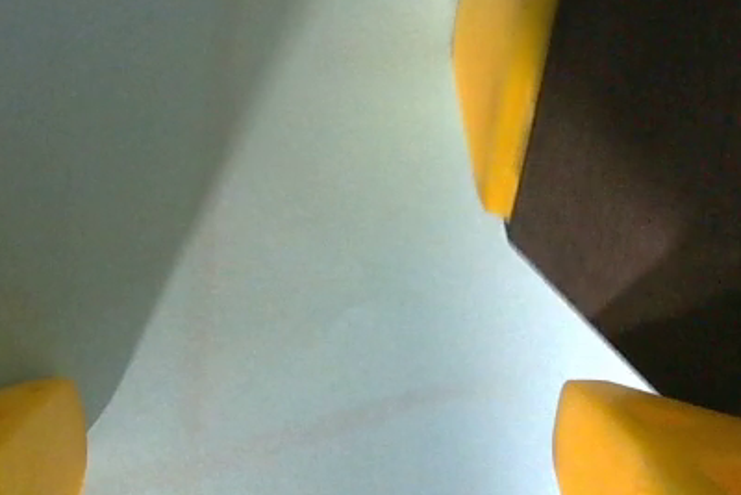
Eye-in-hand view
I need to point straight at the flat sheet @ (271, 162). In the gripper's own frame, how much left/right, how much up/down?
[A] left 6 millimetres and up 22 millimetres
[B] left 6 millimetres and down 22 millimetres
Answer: [A]
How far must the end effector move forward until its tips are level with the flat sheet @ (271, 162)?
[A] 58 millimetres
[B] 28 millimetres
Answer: [B]
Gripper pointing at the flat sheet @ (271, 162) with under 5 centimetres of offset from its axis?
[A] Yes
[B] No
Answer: [A]
